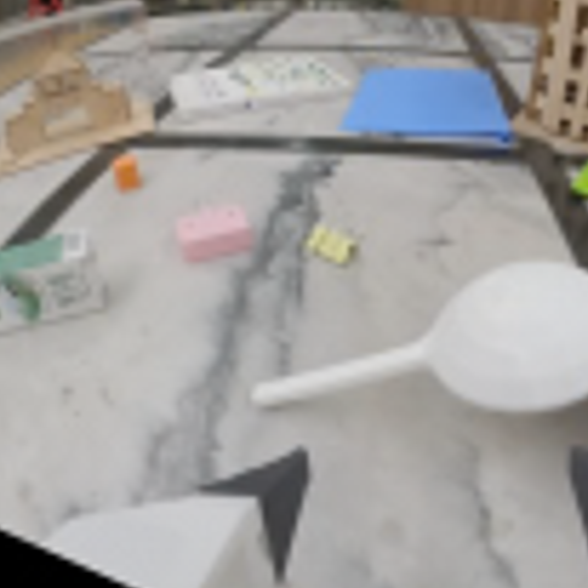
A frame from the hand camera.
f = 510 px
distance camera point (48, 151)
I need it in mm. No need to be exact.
Roughly 627 millimeters.
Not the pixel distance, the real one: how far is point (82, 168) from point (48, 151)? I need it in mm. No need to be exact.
Just about 92 millimeters.
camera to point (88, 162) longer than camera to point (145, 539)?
yes
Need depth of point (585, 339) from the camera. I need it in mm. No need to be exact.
Somewhere near 216 millimeters.
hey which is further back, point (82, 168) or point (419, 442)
It's point (82, 168).
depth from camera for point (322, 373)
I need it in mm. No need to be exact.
Its depth is about 288 millimeters.
